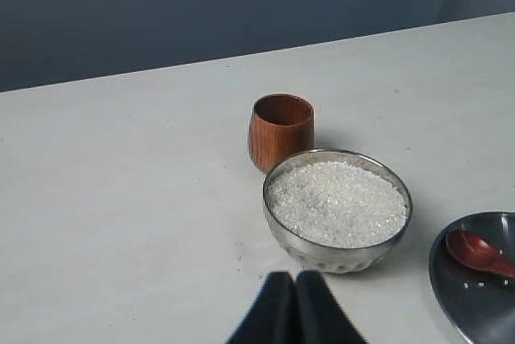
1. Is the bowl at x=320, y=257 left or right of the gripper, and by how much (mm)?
26 right
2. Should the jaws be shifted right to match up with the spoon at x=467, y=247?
Yes.
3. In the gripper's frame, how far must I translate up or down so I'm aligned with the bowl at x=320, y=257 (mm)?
138 down
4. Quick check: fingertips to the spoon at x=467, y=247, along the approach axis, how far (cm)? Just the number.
33
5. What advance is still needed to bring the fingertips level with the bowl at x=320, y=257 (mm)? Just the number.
266
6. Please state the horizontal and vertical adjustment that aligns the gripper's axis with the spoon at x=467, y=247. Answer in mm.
175 right, then 163 down
